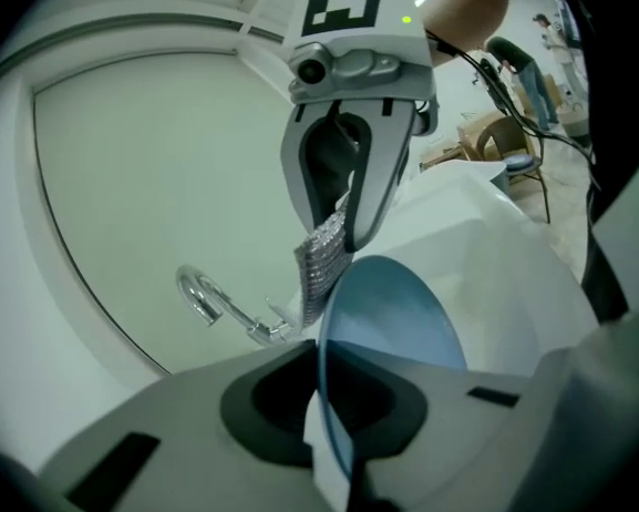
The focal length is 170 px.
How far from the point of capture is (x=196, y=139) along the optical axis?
506mm

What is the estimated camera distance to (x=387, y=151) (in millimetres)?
85

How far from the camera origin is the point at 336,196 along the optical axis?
0.448 ft

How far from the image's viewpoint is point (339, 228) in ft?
0.333

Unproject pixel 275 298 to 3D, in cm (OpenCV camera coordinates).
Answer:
(-14.9, 14.3, 54.1)

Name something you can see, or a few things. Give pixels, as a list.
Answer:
- plate (398, 309)

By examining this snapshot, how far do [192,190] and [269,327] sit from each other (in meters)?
0.514

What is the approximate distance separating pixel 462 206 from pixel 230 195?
702mm

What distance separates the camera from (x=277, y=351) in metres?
0.087

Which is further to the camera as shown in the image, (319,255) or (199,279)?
(199,279)

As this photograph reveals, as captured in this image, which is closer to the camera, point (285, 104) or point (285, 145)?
point (285, 145)

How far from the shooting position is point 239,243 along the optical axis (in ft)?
1.712

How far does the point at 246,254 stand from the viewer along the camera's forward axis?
0.526 metres

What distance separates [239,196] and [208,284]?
437mm

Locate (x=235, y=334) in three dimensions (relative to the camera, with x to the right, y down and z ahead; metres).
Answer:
(-0.243, 0.225, 0.427)

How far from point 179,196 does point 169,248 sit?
7.03 inches

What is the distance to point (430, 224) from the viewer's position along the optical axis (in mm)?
364

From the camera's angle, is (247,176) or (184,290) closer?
(184,290)
